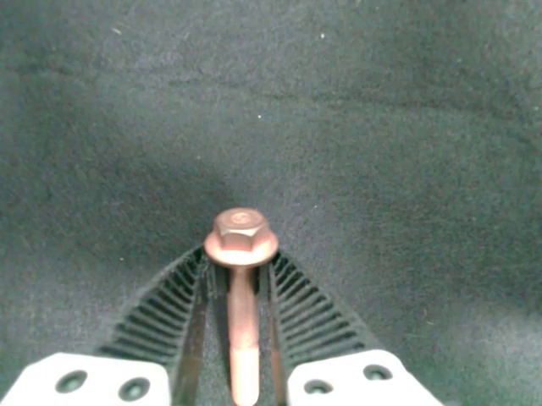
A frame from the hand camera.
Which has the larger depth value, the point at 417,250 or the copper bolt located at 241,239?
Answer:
the point at 417,250
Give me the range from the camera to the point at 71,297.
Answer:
around 13.5 centimetres
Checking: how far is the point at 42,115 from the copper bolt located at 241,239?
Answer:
around 8.6 centimetres
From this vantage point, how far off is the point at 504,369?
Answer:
around 13.7 centimetres
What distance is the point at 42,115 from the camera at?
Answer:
around 13.4 centimetres
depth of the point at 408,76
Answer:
around 13.4 centimetres
